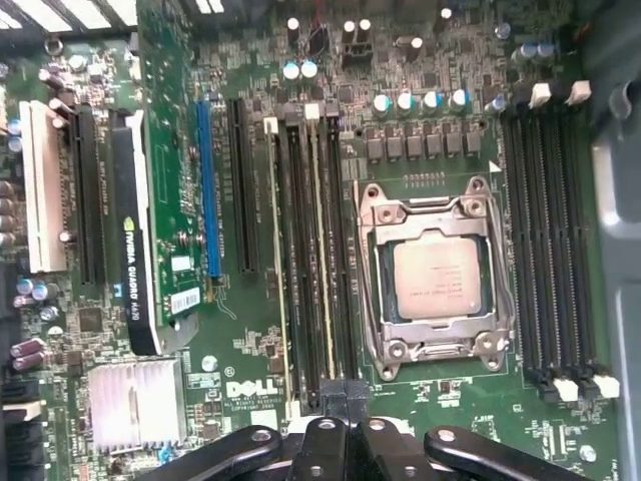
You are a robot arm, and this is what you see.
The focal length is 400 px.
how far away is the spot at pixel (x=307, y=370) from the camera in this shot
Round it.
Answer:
21 centimeters
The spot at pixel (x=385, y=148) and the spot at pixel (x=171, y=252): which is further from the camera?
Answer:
the spot at pixel (x=385, y=148)
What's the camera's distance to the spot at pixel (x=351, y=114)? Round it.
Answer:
21 centimeters
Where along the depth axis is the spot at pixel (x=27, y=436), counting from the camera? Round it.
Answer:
20 centimeters
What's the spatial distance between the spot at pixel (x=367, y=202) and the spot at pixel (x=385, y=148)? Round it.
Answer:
3 centimeters
